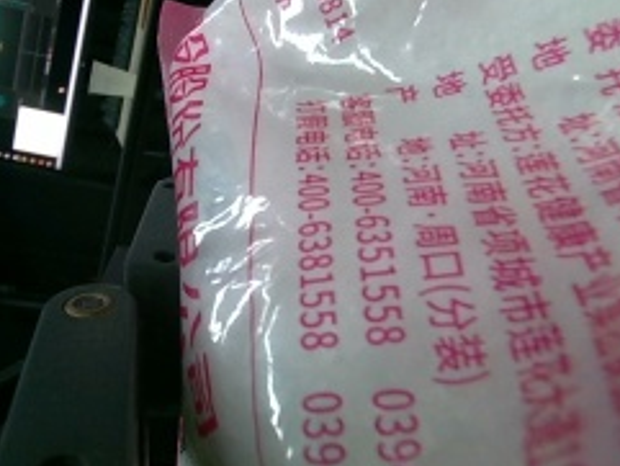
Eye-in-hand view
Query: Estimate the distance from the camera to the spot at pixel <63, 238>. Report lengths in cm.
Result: 214.6cm.
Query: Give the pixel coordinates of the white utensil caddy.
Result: I don't see the white utensil caddy anywhere in the frame.
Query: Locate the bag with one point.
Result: <502, 230>
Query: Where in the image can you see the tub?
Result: No tub in view, so I can't say.
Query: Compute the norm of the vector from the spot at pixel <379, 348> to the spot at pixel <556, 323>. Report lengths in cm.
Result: 2.2cm.
